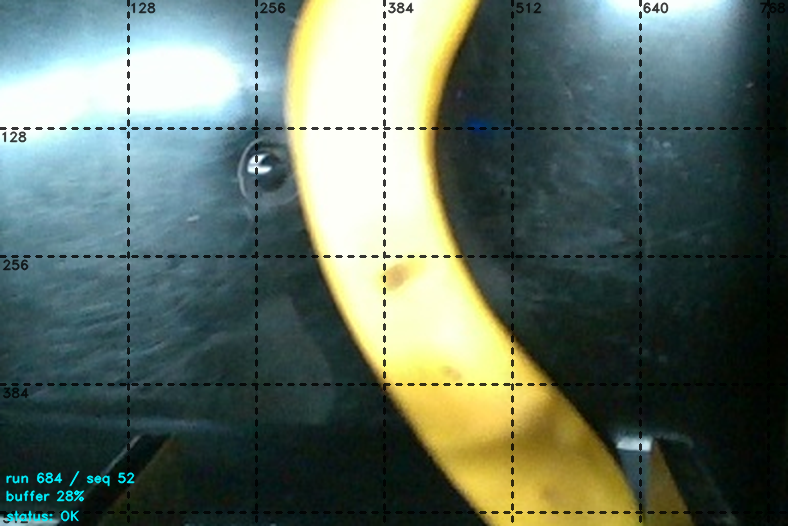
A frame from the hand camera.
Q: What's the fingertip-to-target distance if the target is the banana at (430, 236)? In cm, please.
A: The banana at (430, 236) is 5.3 cm away.
